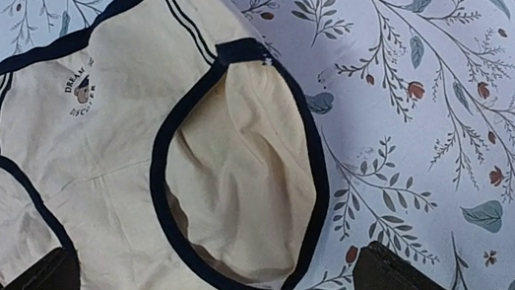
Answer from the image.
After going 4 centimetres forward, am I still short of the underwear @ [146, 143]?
yes
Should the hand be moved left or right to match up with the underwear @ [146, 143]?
left
